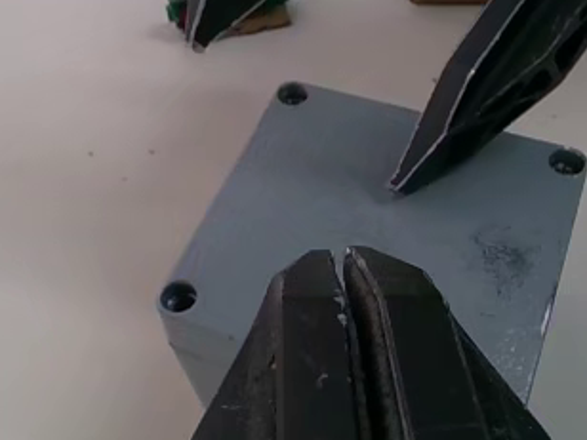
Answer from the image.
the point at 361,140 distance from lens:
7 in
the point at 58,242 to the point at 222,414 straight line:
7 in
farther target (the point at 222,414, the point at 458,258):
The point at 458,258
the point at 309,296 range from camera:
3 in
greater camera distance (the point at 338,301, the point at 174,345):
The point at 174,345
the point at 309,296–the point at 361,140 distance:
4 in
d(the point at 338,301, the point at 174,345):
3 in
